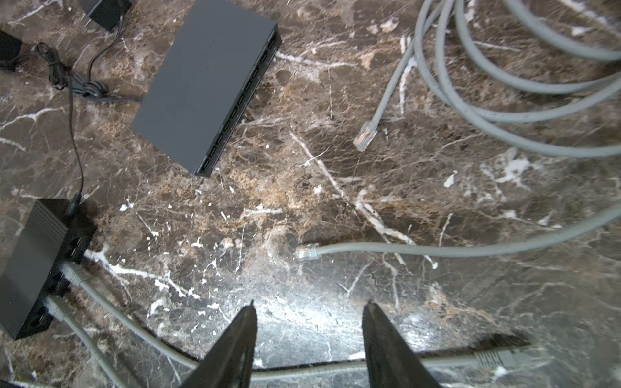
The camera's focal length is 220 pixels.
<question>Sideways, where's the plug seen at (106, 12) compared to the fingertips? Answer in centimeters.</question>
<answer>Left: 25.4 cm</answer>
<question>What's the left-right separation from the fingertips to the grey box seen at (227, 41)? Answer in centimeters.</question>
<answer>Left: 8.0 cm</answer>
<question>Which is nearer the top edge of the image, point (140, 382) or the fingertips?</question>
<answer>The fingertips</answer>
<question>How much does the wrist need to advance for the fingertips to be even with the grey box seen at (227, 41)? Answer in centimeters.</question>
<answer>Approx. 19.6 cm</answer>
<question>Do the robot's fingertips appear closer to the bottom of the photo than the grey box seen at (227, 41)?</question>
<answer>Yes</answer>
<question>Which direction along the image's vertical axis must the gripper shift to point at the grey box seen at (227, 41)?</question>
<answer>Up</answer>
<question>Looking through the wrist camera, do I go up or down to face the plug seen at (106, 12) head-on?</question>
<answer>Up</answer>
